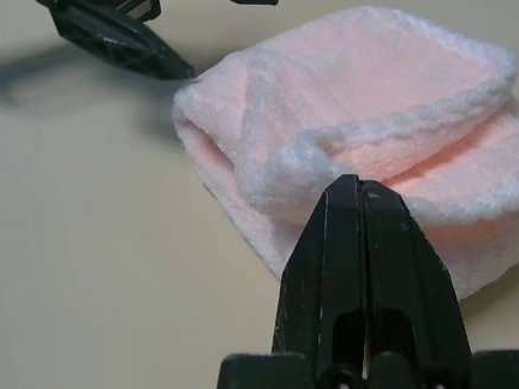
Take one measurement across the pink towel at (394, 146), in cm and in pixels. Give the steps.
Real size: about 13.5 cm
Endpoints: (245, 237), (516, 74)
Apparent size = sqrt((516 - 245)^2 + (237 - 74)^2) = 316 px
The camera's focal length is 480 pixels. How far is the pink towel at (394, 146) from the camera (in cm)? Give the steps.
Depth = focal length * real size / apparent size = 480 * 13.5 / 316 = 20.5 cm
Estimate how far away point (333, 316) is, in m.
0.079
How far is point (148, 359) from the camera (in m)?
0.181
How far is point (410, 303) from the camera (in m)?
0.081
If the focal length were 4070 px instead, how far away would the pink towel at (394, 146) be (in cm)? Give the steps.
Depth = focal length * real size / apparent size = 4070 * 13.5 / 316 = 173.9 cm
